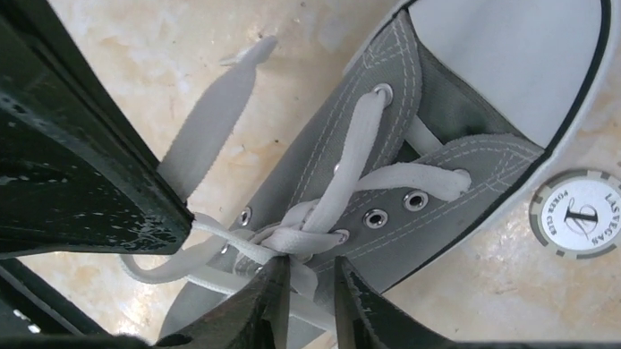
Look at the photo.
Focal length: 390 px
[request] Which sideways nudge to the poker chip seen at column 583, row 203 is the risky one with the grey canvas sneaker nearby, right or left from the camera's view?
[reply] Left.
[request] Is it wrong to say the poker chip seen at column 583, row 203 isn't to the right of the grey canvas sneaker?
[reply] Yes.
